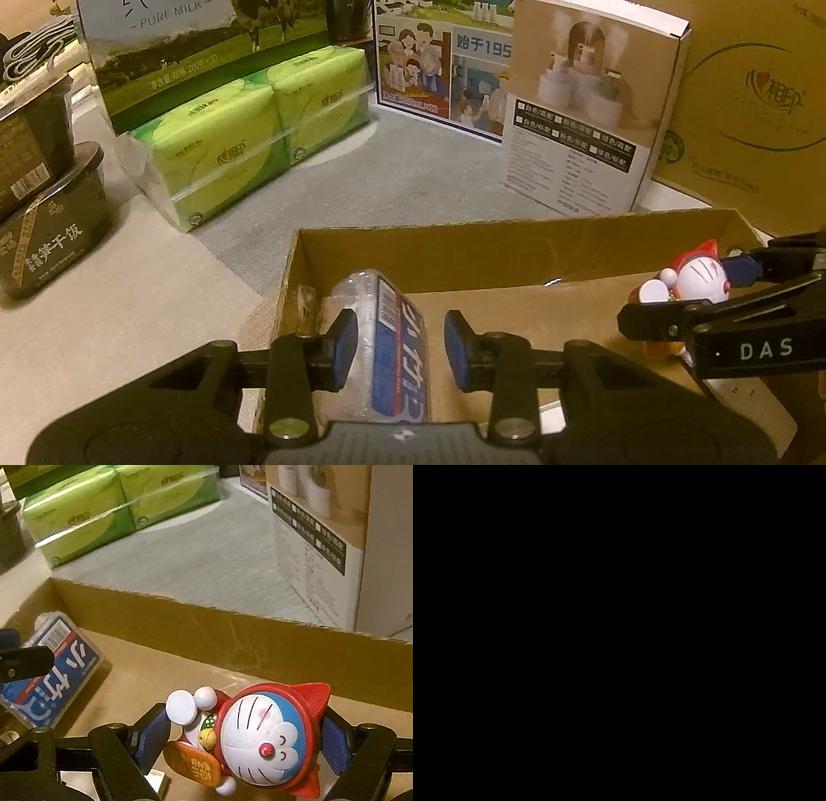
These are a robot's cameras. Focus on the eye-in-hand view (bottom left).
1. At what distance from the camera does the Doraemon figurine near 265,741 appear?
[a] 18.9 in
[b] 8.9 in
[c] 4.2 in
[c] 4.2 in
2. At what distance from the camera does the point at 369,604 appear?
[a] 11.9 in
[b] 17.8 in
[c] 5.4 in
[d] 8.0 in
[d] 8.0 in
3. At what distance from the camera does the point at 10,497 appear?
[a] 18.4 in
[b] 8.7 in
[a] 18.4 in
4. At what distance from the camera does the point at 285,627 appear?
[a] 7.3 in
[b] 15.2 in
[a] 7.3 in
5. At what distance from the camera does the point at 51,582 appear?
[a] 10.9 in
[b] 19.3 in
[a] 10.9 in
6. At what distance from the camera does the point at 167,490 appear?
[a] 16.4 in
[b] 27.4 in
[a] 16.4 in
